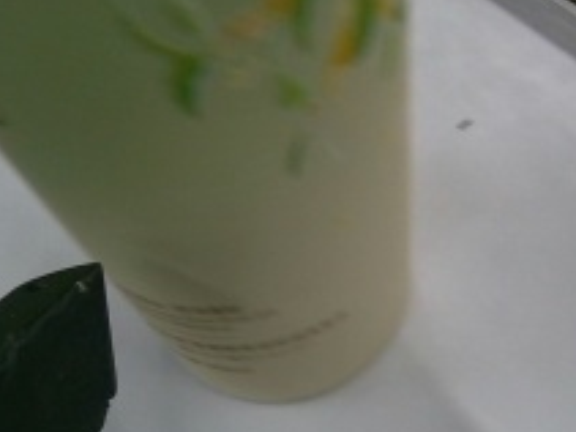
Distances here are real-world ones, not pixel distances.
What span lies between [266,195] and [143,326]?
110 millimetres

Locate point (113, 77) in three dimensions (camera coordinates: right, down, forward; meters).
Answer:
(-0.021, -0.017, 0.075)

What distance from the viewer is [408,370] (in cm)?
16.4

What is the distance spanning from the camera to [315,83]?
0.277ft

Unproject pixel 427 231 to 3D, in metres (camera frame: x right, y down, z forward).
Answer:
(0.045, 0.005, 0.190)

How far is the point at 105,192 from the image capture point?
0.092 meters

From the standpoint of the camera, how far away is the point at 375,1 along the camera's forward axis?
8.3cm

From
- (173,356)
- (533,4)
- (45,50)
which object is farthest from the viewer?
(533,4)

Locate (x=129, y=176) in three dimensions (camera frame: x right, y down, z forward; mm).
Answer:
(-23, -6, 88)

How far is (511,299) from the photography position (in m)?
0.170

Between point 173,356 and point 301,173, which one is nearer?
point 301,173

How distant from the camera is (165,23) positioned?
7.1 centimetres

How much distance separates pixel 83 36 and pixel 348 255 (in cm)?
6.6

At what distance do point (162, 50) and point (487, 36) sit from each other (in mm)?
199

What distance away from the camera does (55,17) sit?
6.9cm

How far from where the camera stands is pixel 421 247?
187 mm

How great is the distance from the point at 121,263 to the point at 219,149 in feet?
0.124

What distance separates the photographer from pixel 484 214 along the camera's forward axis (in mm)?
190

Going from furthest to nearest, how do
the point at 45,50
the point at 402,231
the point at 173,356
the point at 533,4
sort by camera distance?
the point at 533,4
the point at 173,356
the point at 402,231
the point at 45,50

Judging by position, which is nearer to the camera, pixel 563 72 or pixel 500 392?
pixel 500 392

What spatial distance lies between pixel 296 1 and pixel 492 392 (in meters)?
0.123

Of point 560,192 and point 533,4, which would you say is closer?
point 560,192

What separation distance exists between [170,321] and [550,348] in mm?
105
